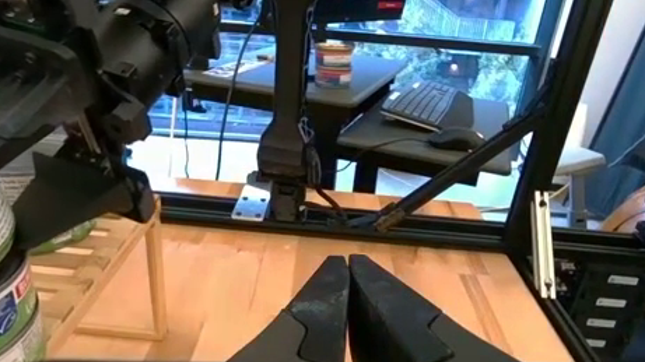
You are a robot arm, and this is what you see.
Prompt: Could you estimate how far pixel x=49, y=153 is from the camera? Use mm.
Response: Around 256 millimetres.

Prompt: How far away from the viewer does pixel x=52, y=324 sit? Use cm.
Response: Around 25.3 centimetres.

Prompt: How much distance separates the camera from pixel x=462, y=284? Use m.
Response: Around 0.626 metres.

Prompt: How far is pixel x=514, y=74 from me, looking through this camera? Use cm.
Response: Around 355.9 centimetres.

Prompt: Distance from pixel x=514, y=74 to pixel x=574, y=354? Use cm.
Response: Around 341.1 centimetres.

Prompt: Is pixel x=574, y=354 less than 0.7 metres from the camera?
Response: Yes.

